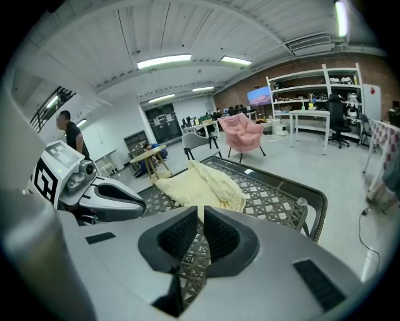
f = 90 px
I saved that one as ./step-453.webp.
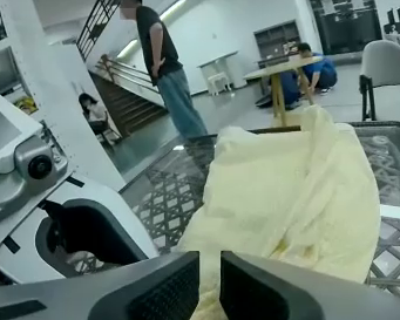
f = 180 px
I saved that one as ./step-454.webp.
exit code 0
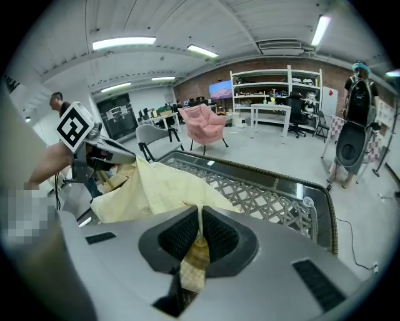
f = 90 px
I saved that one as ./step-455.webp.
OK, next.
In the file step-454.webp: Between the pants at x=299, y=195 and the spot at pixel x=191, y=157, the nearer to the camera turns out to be the pants at x=299, y=195.
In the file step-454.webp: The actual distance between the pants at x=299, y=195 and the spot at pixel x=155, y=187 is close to thirty-three centimetres.
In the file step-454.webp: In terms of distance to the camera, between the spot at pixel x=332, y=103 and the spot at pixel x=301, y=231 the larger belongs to the spot at pixel x=332, y=103.
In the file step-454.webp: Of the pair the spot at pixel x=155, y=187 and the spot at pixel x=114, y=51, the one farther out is the spot at pixel x=114, y=51.
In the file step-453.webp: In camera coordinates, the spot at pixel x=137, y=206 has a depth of thirteen centimetres.
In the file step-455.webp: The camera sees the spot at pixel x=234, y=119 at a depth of three hundred ten centimetres.
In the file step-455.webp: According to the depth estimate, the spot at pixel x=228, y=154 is one hundred sixty-four centimetres from the camera.
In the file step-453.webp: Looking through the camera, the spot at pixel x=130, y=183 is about two hundred nine centimetres away.
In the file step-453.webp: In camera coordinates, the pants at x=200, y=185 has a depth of thirty-six centimetres.
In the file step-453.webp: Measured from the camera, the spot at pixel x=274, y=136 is two hundred forty centimetres away.
